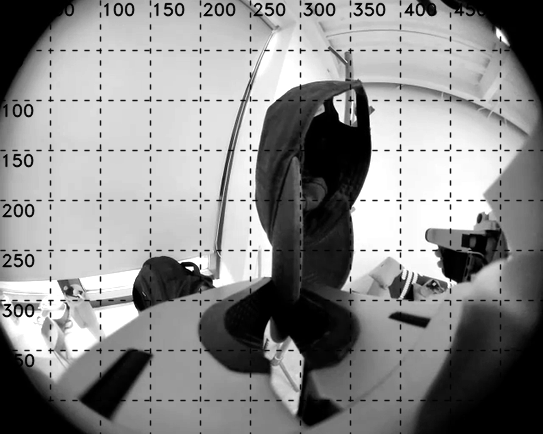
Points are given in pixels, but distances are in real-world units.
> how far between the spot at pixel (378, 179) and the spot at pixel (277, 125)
1.311 metres
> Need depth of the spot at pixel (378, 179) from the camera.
0.936 metres
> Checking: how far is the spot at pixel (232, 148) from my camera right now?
0.627 metres
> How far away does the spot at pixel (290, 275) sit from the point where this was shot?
0.082 metres
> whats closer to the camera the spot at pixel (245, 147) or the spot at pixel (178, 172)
the spot at pixel (178, 172)
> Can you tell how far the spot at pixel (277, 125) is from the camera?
0.090 metres
